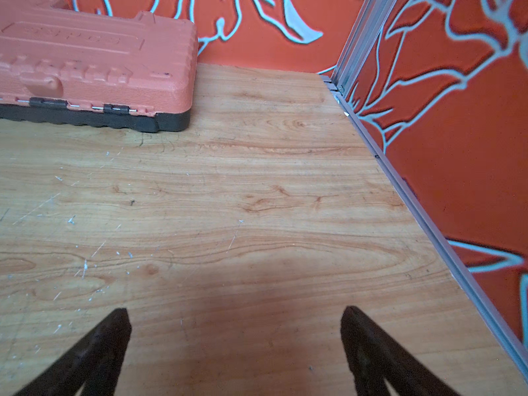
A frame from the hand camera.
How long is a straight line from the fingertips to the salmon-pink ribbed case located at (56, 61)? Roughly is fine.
0.27 meters.
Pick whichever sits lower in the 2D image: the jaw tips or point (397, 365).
Point (397, 365).
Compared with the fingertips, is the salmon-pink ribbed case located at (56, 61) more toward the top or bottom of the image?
Top.
